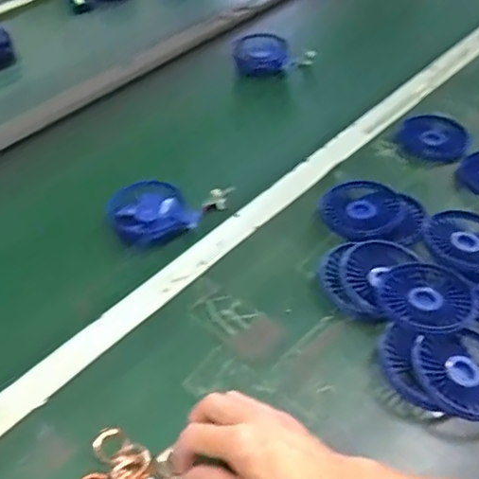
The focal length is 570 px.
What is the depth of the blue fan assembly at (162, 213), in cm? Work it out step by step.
Edge pixels: (122, 242), (232, 187)
Physical size ≈ 14.7 cm
Size in pixels = √((232 - 122)² + (242 - 187)²) = 123 px
Depth = focal length · physical size / size in pixels = 570 · 14.7 / 123 = 68.1 cm
